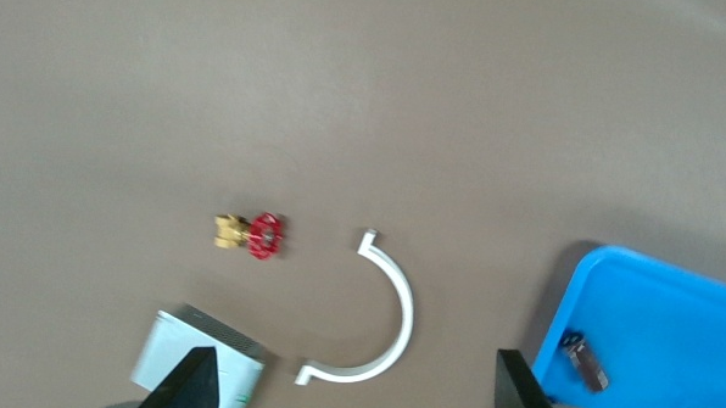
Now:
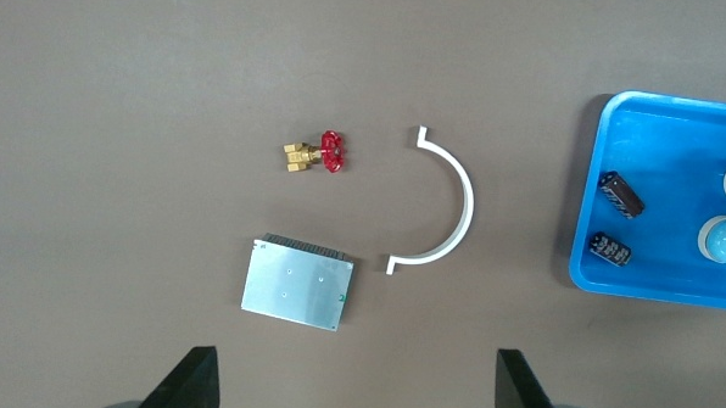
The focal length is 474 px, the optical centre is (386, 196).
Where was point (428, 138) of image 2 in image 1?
[376, 244]
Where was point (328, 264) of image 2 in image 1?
[234, 359]
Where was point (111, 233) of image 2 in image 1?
[23, 263]
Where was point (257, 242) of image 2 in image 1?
[163, 315]
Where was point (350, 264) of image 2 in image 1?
[259, 364]
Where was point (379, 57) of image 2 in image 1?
[341, 145]
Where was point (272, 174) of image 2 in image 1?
[201, 242]
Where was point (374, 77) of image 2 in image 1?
[332, 165]
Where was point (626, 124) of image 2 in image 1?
[606, 282]
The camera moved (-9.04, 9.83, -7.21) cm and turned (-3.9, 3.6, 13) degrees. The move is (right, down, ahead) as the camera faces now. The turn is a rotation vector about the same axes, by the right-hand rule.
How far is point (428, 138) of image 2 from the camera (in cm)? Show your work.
Match in image 1: (376, 244)
Lens distortion: small
Without the rotation = (376, 244) rotated by (3.9, -3.6, -13) degrees = (354, 216)
Disparity in y = 216 − 138 = 78 px
Pixels from centre = 216 − 196 = 20 px
Depth = (focal length × move down − pixels from centre × move ahead) ÷ disparity = (474 × 9.83 − 20 × (-7.21)) ÷ 78 = (4659.42 − (-144.2)) ÷ 78 = 4803.62 ÷ 78 = 61.6 cm
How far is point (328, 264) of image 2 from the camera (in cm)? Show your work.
Match in image 1: (234, 359)
Lens distortion: small
Without the rotation = (234, 359) rotated by (3.9, -3.6, -13) degrees = (242, 360)
Disparity in y = 360 − 264 = 96 px
Pixels from centre = 360 − 196 = 164 px
Depth = (focal length × move down − pixels from centre × move ahead) ÷ disparity = (474 × 9.83 − 164 × (-7.21)) ÷ 96 = (4659.42 − (-1182.44)) ÷ 96 = 5841.86 ÷ 96 = 60.9 cm
